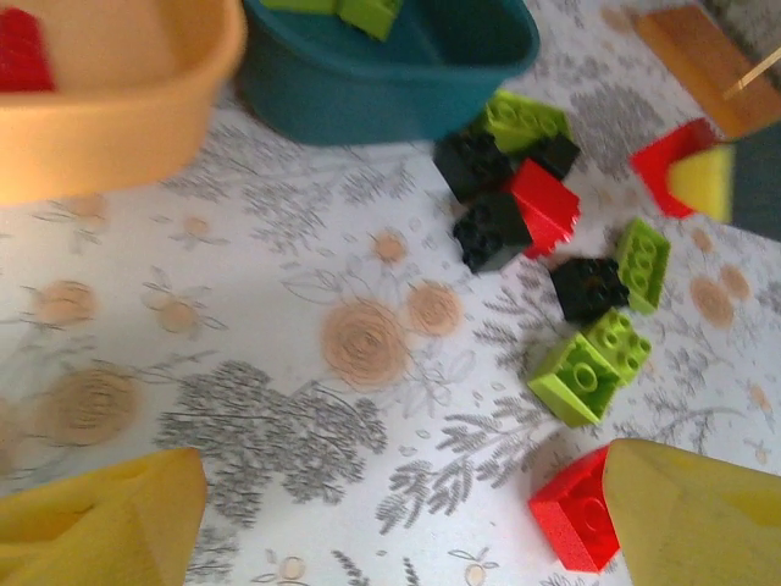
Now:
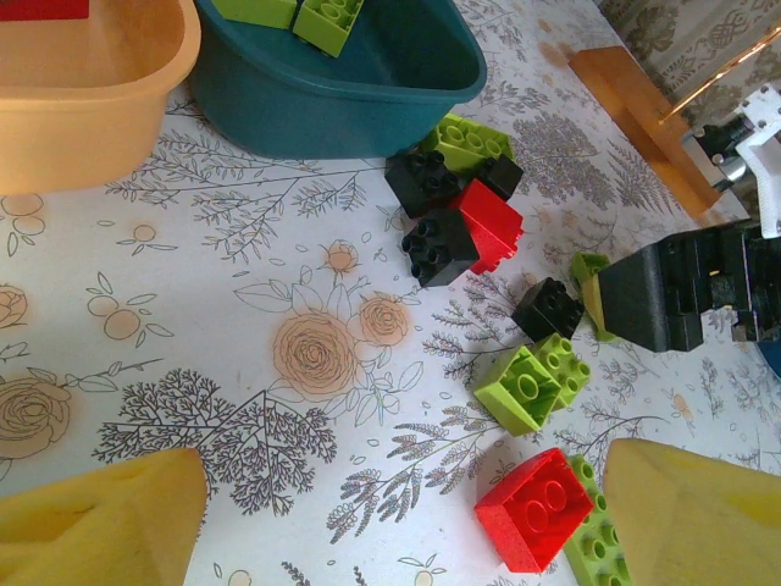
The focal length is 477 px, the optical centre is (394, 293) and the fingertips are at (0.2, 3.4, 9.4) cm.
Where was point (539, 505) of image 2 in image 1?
[597, 503]
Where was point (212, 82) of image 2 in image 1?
[258, 74]
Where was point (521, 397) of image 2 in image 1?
[578, 388]
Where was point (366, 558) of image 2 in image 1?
[416, 550]
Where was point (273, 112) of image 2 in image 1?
[319, 102]
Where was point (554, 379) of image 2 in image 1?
[613, 366]
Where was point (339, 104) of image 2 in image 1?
[385, 89]
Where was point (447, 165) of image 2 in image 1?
[498, 146]
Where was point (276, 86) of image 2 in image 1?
[320, 74]
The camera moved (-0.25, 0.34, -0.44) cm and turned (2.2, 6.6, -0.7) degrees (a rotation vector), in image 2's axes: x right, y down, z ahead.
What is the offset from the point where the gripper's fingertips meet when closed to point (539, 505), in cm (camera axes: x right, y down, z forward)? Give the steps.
Same point in image 1: (597, 503)
Lens distortion: small
Corrected for the turn = (597, 503) rotated by (-2.2, -6.6, 0.7) degrees = (535, 518)
Disparity in y = 518 - 505 = 13 px
Pixels from centre = 518 - 293 = 225 px
Depth = (focal length * move down - pixels from centre * move ahead) / disparity = (477 * 0.34 - 225 * (-0.44)) / 13 = (162.18 - (-99)) / 13 = 261.18 / 13 = 20.1 cm
Right of the camera = (x - centre x) * depth / focal length = (539 - 394) * 20.1 / 477 = 6.1 cm
Down from the camera = (y - centre y) * depth / focal length = (505 - 293) * 20.1 / 477 = 8.9 cm
Offset = (right, down, depth) - fingertips = (6.1, 8.9, 20.1) - (0.2, 3.4, 9.4) = (5.9, 5.5, 10.7) cm
If I closed now, would that point be between the fingertips? no
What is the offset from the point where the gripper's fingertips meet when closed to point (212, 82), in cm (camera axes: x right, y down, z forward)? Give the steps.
Same point in image 1: (258, 74)
Lens distortion: small
Corrected for the turn = (258, 74) rotated by (-2.2, -6.6, 0.7) degrees = (202, 86)
Disparity in x = 202 - 212 = -10 px
Pixels from centre = 202 - 394 = -192 px
Depth = (focal length * move right - pixels from centre * move ahead) / disparity = (477 * (-0.25) - (-192) * (-0.44)) / (-10) = (-119.25 - 84.48) / (-10) = -203.73 / (-10) = 20.4 cm
Right of the camera = (x - centre x) * depth / focal length = (212 - 394) * 20.4 / 477 = -7.8 cm
Down from the camera = (y - centre y) * depth / focal length = (82 - 293) * 20.4 / 477 = -9.0 cm
Offset = (right, down, depth) - fingertips = (-7.8, -9.0, 20.4) - (0.2, 3.4, 9.4) = (-8.0, -12.4, 11.0) cm
If I closed now, would that point be between the fingertips? no
